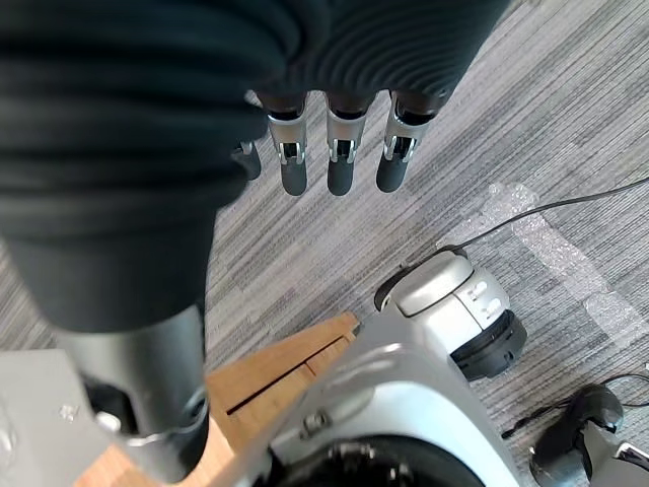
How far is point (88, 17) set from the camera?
0.036 metres

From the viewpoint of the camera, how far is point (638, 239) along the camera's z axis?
21.46 inches

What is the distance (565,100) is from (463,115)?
179 mm

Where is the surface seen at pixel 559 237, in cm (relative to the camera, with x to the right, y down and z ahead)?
(47.0, -3.4, 59.2)

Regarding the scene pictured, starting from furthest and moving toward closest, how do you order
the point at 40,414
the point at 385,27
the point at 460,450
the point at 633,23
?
the point at 40,414
the point at 633,23
the point at 460,450
the point at 385,27

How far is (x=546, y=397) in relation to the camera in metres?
0.597

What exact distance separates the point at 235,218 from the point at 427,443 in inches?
32.32

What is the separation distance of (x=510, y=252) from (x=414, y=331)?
52.5cm

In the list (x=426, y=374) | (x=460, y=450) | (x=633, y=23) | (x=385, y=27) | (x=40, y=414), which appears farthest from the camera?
(x=40, y=414)

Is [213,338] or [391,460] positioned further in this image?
[213,338]

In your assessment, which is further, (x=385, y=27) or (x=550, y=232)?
(x=550, y=232)

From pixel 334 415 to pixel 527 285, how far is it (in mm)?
661

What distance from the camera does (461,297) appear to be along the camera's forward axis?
277 millimetres

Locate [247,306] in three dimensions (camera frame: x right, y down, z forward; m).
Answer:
(-0.189, 0.142, 0.847)

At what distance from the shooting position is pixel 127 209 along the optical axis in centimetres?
4.5

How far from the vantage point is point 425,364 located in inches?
4.95

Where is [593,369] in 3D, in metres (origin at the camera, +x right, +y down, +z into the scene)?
(0.520, 0.215, 0.569)

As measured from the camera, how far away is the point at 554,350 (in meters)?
0.593

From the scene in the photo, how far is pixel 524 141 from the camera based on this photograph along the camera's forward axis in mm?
612

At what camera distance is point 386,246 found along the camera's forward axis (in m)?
0.712

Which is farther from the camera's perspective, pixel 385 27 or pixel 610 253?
pixel 610 253

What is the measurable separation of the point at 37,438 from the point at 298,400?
3.151 ft

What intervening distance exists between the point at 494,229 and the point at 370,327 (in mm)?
542
